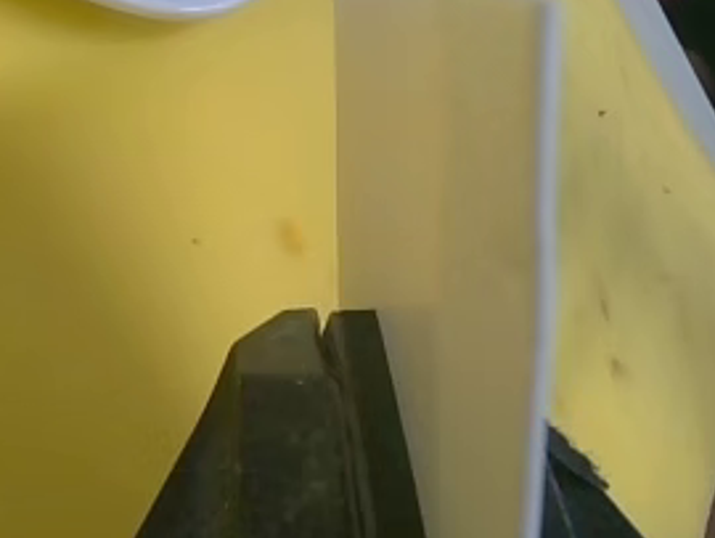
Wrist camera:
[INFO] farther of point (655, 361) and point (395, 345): Point (655, 361)
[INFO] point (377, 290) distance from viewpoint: 3.1 inches
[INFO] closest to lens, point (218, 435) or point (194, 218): Point (218, 435)
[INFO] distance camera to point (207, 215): 6.0 inches
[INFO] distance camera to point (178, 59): 6.4 inches
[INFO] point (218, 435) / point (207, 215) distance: 3.2 inches
